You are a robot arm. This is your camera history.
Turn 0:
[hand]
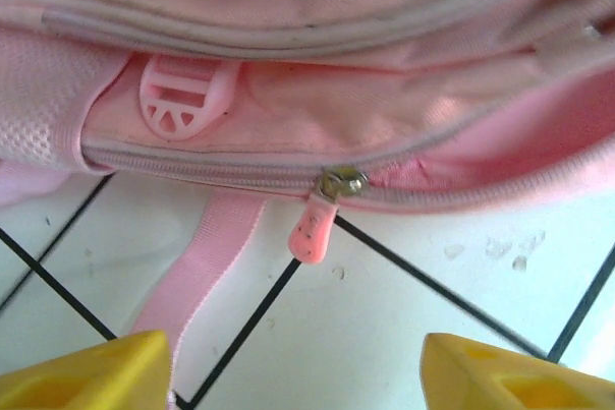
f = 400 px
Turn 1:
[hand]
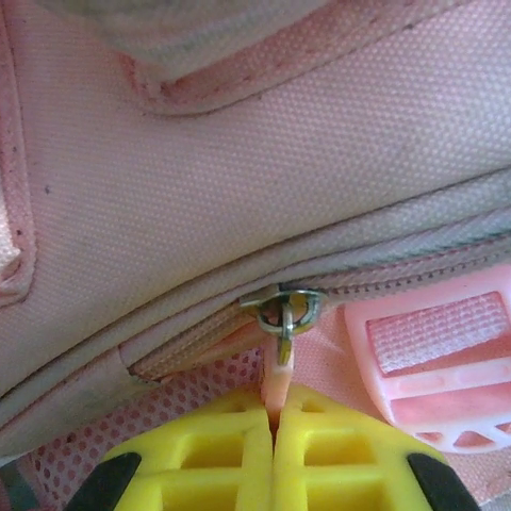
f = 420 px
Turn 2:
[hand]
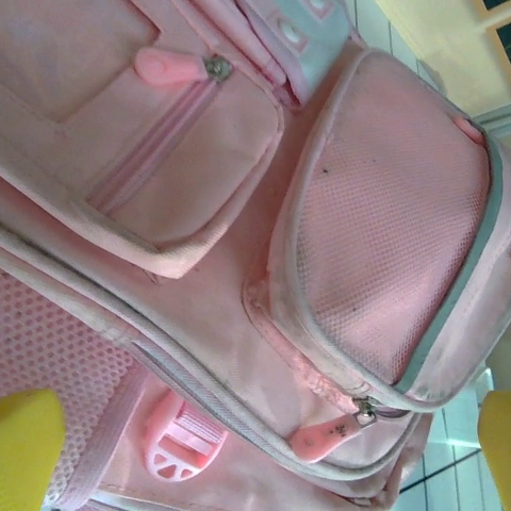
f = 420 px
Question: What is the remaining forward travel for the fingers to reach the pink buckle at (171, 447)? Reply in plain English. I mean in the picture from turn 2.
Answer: The pink buckle at (171, 447) is 46 millimetres ahead.

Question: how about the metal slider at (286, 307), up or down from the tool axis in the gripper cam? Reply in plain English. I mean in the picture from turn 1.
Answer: Move up in the image.

